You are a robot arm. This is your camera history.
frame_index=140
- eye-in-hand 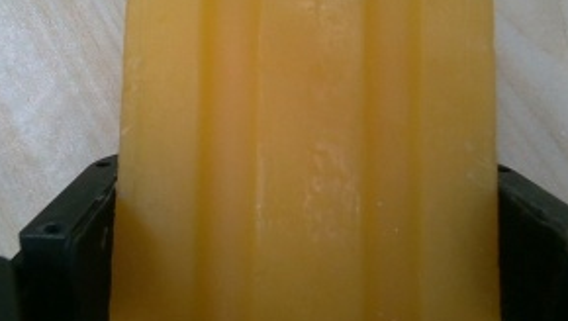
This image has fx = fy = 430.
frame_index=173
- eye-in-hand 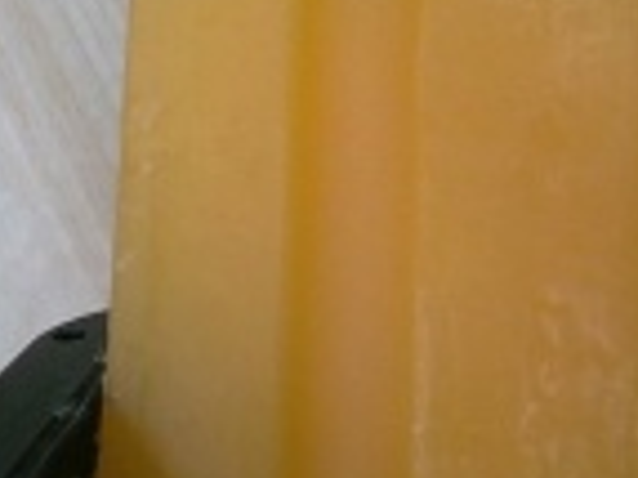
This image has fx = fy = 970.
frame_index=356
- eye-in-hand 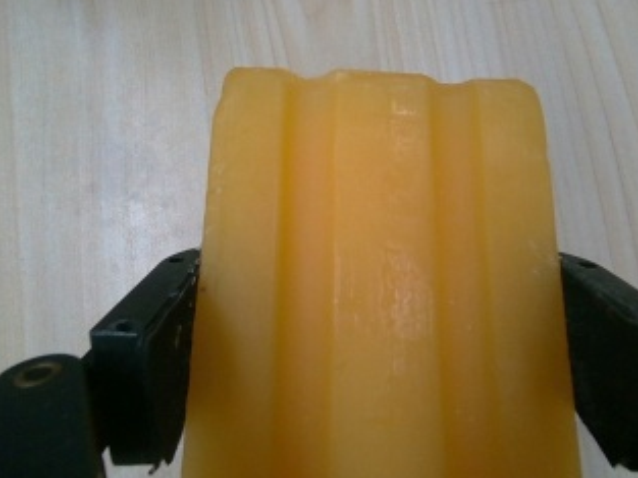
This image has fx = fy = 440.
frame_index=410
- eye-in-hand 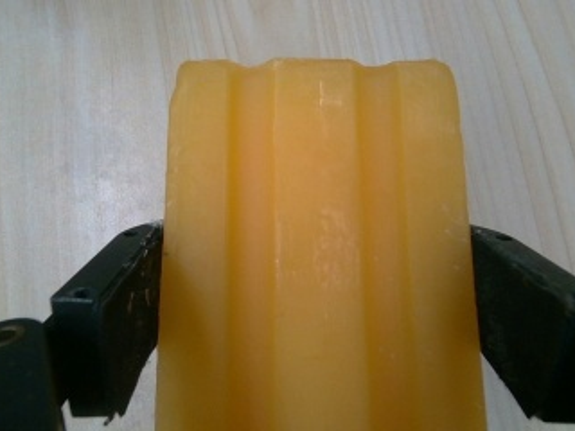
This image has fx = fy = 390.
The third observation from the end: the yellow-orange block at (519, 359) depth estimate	75 mm
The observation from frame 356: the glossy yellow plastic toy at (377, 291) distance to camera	78 mm
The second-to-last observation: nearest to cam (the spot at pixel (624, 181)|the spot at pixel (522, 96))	the spot at pixel (522, 96)
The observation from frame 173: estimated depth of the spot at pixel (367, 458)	75 mm
